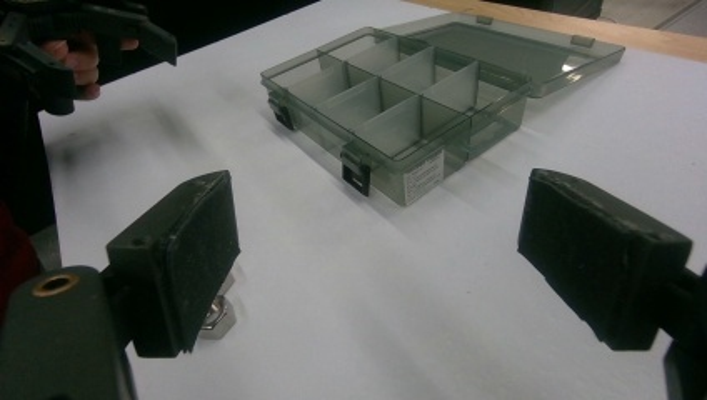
How much distance separates the camera from the point at <332, 124>?
=> Around 25.5 centimeters.
Need to know if the point at <569, 264> is further from the camera than the point at <464, 292>. (yes/no)
=> No.
Depth estimate for the point at <562, 325>, please.
=> 16.9 centimeters.
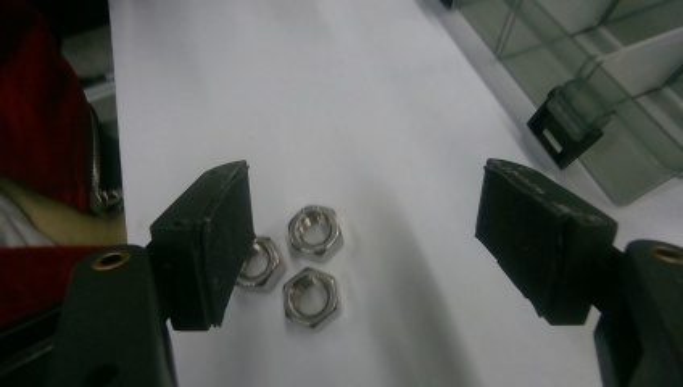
How much distance separates the camera from the point at <219, 55>?
=> Around 21.0 centimeters.
Need to know if the point at <21, 218> is further from the camera than the point at <247, 353>. (yes/no)
=> Yes.
Depth estimate for the point at <293, 215>, please.
=> 15.8 centimeters.
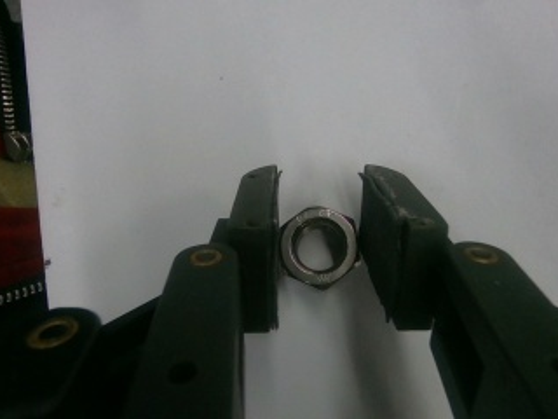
How much distance separates the camera from the point at <124, 114>?
=> Around 13.0 centimeters.
Depth estimate for the point at <171, 102>, please.
=> 12.8 centimeters.
